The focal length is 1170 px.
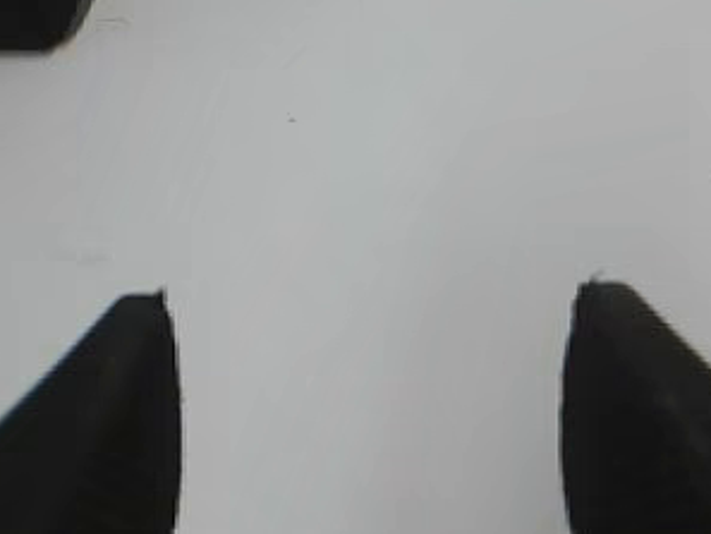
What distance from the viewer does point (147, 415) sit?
10.4cm

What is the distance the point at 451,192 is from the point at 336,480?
9.9 cm

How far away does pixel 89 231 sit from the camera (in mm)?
374

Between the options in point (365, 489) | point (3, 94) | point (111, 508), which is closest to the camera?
point (111, 508)

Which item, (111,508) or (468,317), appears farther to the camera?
(468,317)

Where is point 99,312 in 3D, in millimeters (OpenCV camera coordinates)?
(-77, 13, 362)

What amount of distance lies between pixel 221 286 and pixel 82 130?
0.08 m

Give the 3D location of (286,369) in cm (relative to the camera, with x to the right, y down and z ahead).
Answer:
(-2.0, 3.0, 34.9)

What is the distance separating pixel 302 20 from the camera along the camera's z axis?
1.351 ft

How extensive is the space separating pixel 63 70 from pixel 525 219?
0.548 ft

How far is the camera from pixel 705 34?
1.318ft

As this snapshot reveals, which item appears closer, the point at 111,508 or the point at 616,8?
the point at 111,508

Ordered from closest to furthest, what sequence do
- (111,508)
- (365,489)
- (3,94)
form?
(111,508) < (365,489) < (3,94)

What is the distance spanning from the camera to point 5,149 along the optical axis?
0.39 m

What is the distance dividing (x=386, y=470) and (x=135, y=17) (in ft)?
0.61

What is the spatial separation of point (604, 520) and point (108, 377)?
46 mm

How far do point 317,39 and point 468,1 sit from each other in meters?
0.06

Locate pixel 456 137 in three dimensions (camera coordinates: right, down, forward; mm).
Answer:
(33, -43, 386)

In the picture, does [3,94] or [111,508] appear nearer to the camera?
[111,508]

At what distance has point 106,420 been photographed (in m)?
0.09

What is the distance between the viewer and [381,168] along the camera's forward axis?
0.38 meters

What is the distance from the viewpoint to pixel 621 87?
39.3 centimetres

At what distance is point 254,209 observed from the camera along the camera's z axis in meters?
0.38
